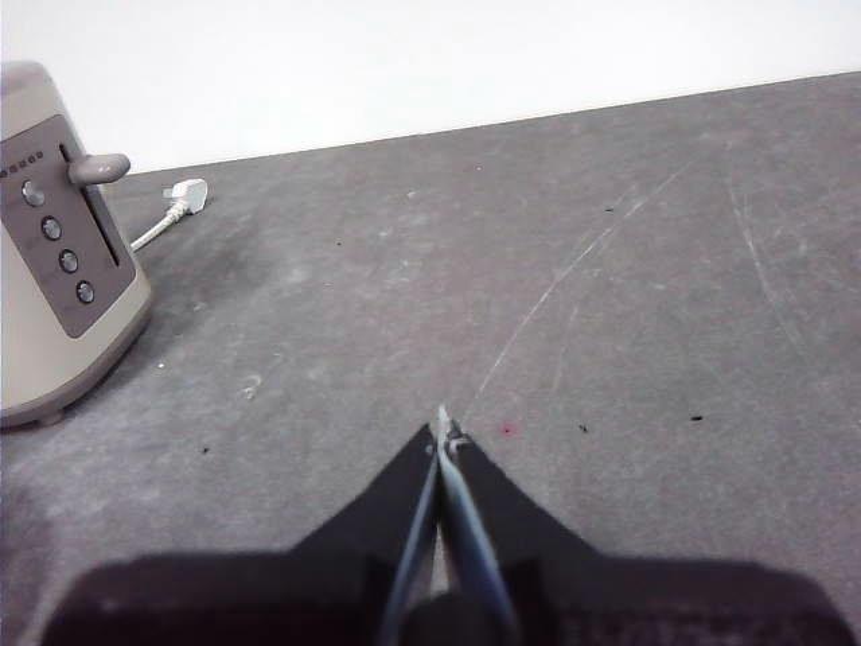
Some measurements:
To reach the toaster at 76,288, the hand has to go left.
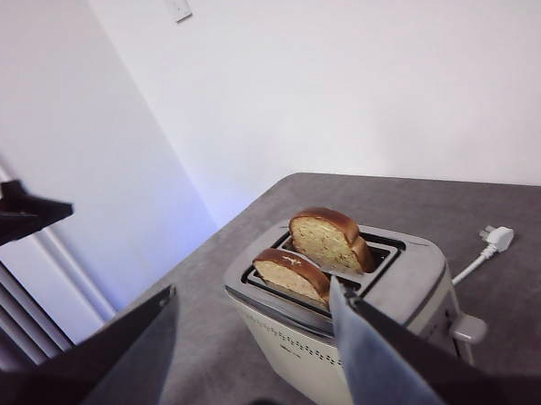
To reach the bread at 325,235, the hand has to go right.
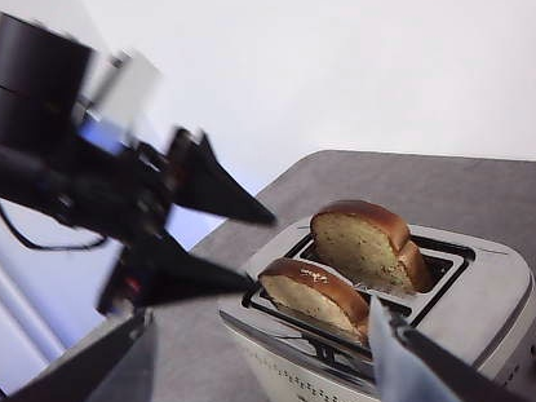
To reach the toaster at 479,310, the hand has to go right.
